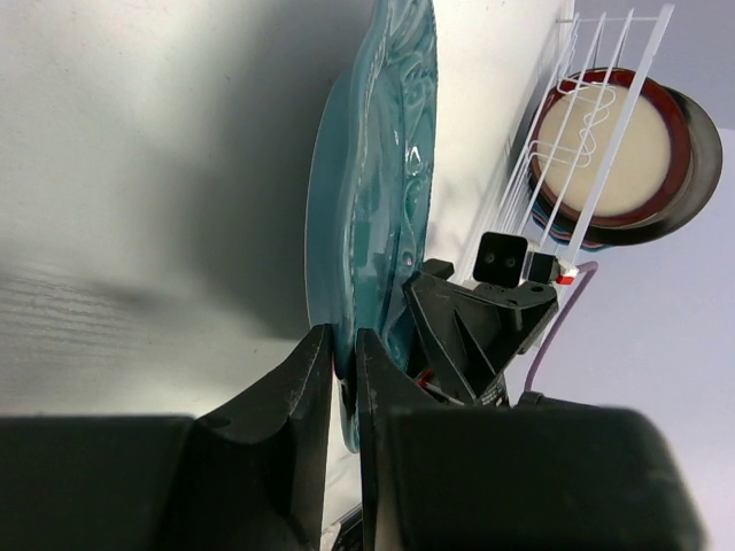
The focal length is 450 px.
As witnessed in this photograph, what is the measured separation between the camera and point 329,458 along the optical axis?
0.36 meters

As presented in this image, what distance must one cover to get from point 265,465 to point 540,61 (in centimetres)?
61.5

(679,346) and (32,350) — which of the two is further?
(679,346)

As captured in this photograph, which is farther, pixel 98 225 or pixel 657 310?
pixel 657 310

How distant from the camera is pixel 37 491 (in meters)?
0.03

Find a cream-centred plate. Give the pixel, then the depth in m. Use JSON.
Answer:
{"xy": [603, 144], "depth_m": 0.548}

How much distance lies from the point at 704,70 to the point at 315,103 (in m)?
0.75

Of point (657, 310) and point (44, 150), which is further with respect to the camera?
point (657, 310)

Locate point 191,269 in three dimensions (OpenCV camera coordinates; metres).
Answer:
(-0.063, -0.005, 0.164)

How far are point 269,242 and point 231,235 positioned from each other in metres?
0.03

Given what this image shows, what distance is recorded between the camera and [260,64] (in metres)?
0.16

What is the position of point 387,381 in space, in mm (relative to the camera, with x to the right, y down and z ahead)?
(5, 21, 94)

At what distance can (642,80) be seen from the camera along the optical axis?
0.51 meters

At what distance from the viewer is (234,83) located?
15.1 cm

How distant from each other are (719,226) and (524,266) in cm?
63.4

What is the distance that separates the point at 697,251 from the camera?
750 mm

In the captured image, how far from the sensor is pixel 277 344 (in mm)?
235

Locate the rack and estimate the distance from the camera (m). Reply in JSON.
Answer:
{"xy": [597, 69], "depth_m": 0.545}

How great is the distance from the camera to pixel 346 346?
138 millimetres
